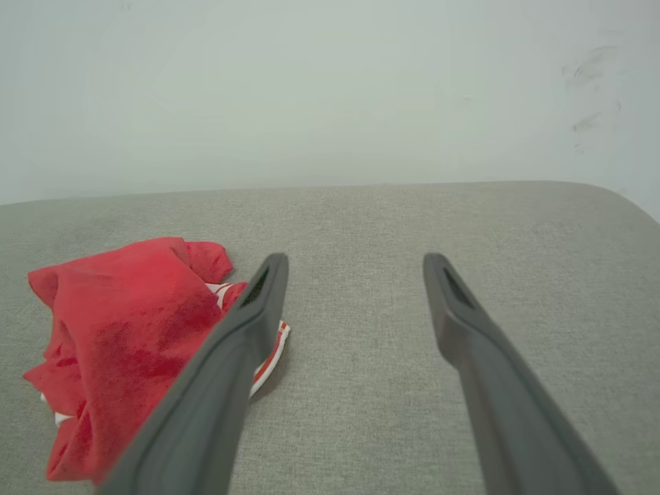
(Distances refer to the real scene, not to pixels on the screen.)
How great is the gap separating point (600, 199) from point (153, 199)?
62.1cm

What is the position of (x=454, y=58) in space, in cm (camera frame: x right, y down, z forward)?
(19.5, -29.9, 51.2)

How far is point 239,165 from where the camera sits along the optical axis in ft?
2.211

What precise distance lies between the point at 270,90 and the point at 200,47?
127 millimetres

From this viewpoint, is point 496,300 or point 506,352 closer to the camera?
point 506,352

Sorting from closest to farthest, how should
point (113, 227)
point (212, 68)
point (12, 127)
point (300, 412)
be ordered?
point (300, 412)
point (113, 227)
point (212, 68)
point (12, 127)

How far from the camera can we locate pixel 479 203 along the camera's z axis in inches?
15.90

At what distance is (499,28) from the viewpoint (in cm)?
47.9

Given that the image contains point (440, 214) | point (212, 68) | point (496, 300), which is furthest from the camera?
point (212, 68)

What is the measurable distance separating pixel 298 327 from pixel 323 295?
3.8 cm

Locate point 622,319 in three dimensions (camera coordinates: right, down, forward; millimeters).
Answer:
(238, 59, 254)

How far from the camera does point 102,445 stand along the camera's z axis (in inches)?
6.65

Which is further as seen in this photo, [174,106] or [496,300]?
[174,106]

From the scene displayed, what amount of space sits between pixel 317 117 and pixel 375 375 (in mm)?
484

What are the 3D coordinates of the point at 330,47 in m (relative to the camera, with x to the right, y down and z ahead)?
(0.000, -0.318, 0.526)

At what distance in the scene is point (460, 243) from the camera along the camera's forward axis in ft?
1.123

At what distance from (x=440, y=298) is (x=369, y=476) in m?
0.163

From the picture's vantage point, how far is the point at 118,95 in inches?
24.38

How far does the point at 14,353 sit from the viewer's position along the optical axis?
292mm

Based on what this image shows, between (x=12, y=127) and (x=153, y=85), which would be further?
(x=12, y=127)

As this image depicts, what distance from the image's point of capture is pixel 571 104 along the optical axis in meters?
0.525

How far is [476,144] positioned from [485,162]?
41 mm

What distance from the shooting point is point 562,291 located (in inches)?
11.08
